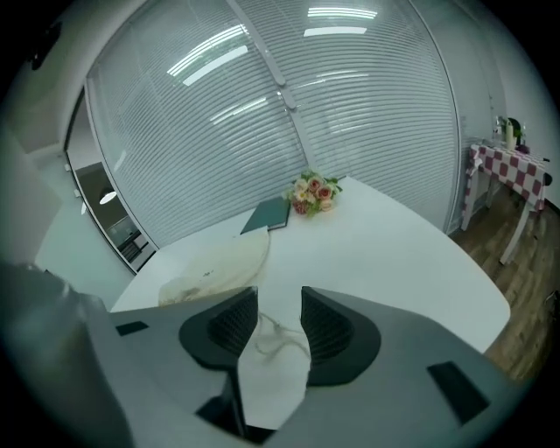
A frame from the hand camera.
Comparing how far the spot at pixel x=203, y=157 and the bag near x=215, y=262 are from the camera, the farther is the spot at pixel x=203, y=157.
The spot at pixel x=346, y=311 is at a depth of 61 millimetres.
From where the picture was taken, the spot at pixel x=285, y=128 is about 443 millimetres away.
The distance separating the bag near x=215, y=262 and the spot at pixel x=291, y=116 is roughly 554 millimetres.
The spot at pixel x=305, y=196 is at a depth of 333 millimetres.
